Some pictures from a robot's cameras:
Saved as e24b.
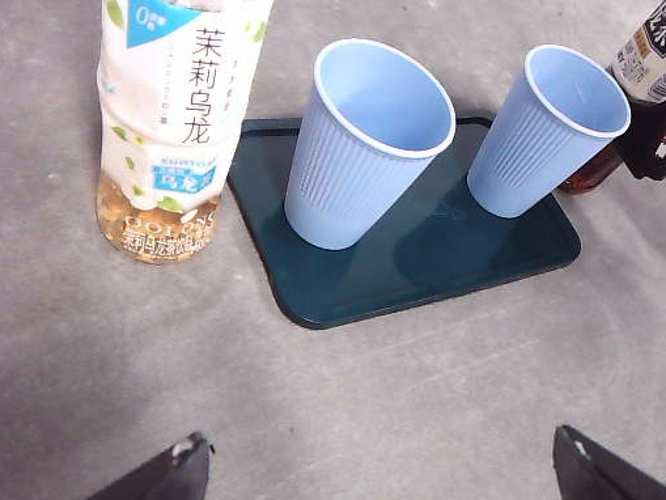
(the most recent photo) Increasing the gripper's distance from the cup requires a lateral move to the left.
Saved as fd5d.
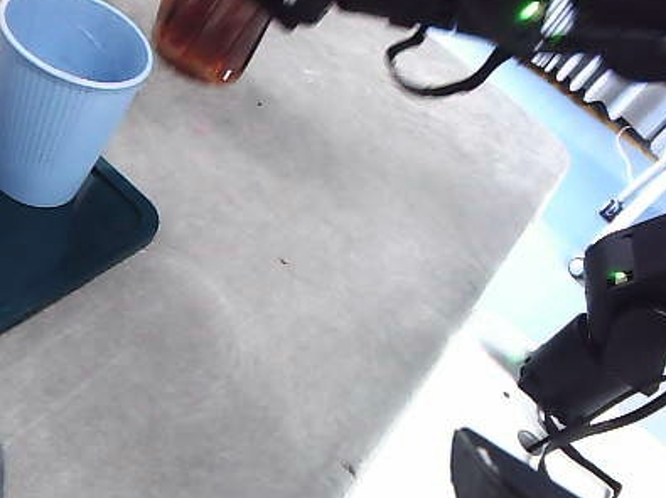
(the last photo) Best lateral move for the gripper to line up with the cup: left.
